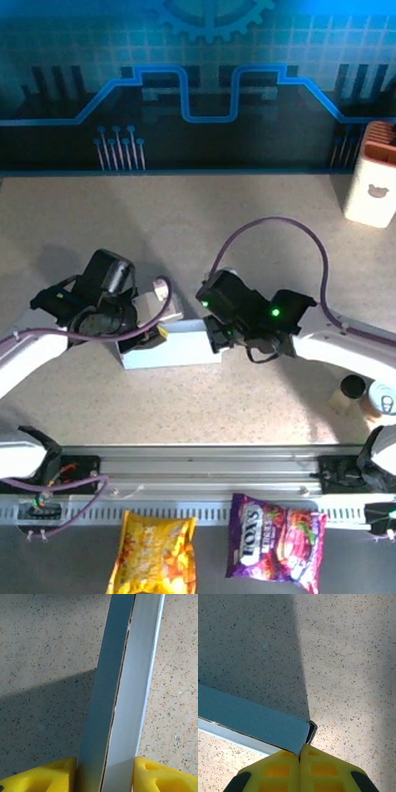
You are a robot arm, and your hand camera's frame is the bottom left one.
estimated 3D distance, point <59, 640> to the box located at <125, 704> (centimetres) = 20.3
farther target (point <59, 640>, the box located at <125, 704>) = point <59, 640>
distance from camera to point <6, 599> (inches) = 11.2
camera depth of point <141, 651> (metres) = 0.088
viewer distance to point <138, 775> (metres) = 0.070
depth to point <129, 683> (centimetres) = 8.5
